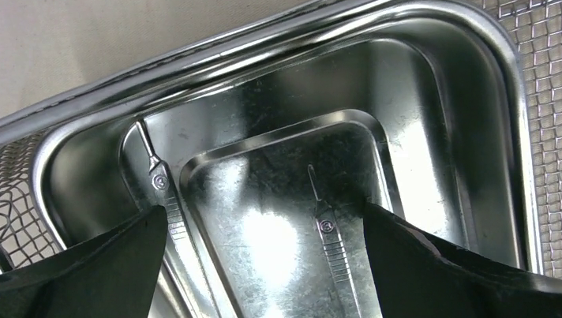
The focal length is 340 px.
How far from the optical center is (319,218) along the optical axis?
0.506 ft

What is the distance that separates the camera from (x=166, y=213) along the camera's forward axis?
5.72 inches

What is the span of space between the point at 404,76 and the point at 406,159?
34mm

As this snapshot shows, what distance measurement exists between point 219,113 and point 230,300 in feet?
0.317

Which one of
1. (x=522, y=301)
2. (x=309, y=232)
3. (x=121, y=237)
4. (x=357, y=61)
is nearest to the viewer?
(x=522, y=301)

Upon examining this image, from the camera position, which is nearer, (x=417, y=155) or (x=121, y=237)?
(x=121, y=237)

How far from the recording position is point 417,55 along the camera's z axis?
132 mm

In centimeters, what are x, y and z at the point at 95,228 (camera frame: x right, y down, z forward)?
(-8.2, 3.1, 14.6)

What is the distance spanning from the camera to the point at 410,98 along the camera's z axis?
0.138 metres

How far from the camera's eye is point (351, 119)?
141 mm

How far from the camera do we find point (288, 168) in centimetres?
14.8

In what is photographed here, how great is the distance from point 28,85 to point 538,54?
0.720 feet

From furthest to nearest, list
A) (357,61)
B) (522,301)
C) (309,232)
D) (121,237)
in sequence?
(309,232), (357,61), (121,237), (522,301)

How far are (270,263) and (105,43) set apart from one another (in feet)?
0.413

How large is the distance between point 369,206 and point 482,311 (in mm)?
78

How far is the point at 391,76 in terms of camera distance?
13.5 cm

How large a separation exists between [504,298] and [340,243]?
0.320 ft

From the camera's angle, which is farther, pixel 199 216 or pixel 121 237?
pixel 199 216

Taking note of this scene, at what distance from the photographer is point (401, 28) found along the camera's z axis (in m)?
0.123

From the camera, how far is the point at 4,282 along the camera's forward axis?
0.068 meters

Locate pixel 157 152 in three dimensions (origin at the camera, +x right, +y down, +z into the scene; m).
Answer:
(-0.056, -0.003, 0.152)

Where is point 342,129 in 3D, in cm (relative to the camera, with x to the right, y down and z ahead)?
(2.5, -1.2, 14.2)

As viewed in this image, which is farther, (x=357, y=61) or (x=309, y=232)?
(x=309, y=232)
